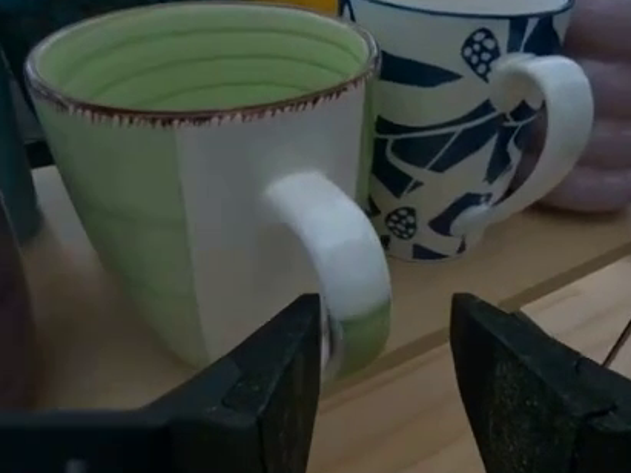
From this vantage point, how far off is the spot at 86,43 in cm?
Answer: 14.7 centimetres
From this vantage point, how far off is the spot at 344,223 in cm?
Answer: 10.9 centimetres
How much extra depth does the spot at 25,158 have over the spot at 484,436 in cm?
Answer: 13.5 centimetres
Give me the depth of the spot at 533,413. Measure in cm.
Answer: 6.7 centimetres
Estimate the true distance between the spot at 484,436 and the spot at 86,43. Measure in cm.
Answer: 14.6 centimetres
